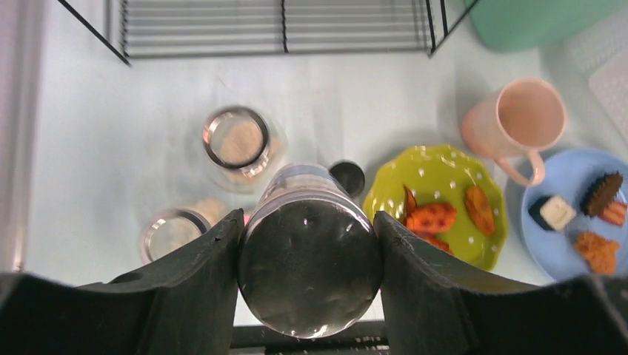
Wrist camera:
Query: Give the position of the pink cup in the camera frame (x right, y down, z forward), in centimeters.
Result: (27.2, -7.3, 43.6)
